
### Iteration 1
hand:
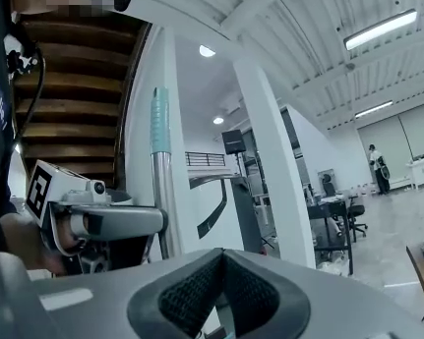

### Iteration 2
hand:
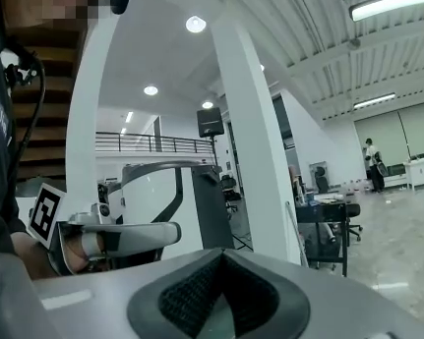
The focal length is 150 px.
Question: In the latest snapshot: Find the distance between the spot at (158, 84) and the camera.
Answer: 17.1 feet

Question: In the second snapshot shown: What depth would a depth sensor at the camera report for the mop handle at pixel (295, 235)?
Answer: 2.6 feet

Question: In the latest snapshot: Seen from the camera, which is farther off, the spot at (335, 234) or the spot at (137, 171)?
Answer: The spot at (335, 234)

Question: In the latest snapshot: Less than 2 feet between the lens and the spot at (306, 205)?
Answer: Nope

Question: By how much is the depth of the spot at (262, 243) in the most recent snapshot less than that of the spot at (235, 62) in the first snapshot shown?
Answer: 2.3 feet

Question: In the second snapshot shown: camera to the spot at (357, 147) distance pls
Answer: 12.3 feet

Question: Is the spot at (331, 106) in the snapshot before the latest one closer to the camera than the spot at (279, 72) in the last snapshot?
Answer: Nope

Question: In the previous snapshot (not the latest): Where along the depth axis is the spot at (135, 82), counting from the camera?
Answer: 5.1 feet

